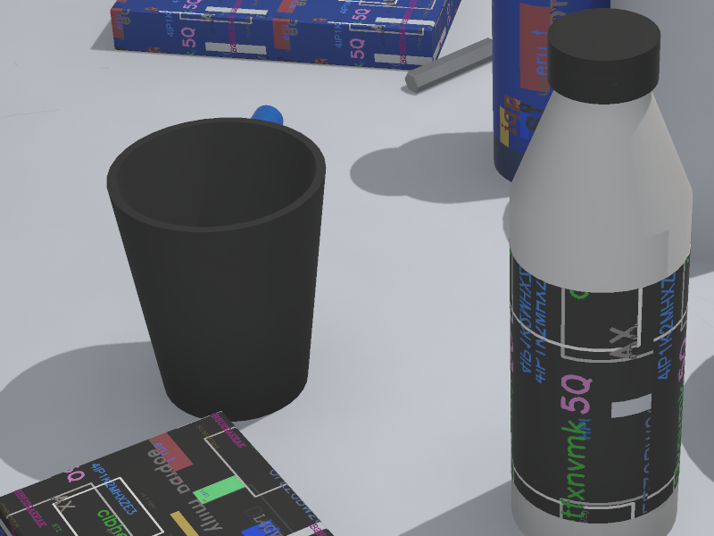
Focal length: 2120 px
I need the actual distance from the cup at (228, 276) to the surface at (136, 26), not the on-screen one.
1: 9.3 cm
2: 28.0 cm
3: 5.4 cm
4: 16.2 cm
2
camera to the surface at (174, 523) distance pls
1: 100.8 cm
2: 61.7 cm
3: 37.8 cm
2
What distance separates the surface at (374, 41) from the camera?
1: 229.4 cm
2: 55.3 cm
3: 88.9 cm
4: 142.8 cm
3
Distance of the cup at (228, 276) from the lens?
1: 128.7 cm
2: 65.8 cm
2
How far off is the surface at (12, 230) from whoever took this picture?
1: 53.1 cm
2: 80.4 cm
2
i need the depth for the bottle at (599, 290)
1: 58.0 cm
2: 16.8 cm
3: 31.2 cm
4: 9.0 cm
1
